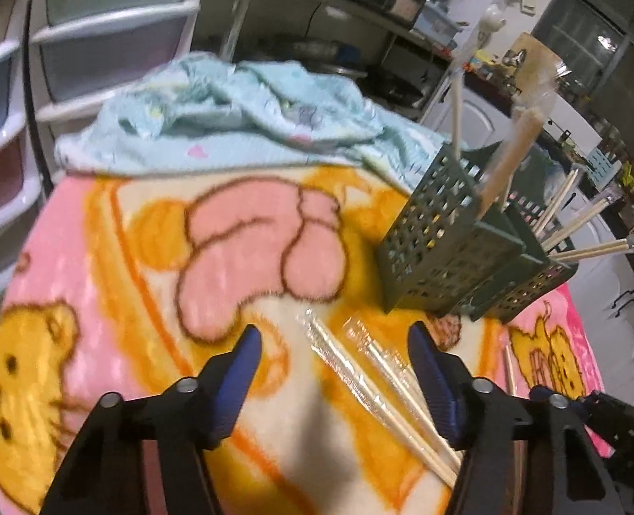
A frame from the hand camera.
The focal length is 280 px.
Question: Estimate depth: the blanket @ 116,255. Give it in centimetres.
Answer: Somewhere near 16.8 centimetres.

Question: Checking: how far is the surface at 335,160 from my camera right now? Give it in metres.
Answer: The depth is 0.324 metres.

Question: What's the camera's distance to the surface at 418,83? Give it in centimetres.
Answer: Depth: 120.6 centimetres.

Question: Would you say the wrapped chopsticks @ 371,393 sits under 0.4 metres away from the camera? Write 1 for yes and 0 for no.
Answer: 1

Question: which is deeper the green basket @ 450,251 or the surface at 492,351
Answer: the surface at 492,351

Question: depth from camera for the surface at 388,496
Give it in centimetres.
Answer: About 12.9 centimetres.

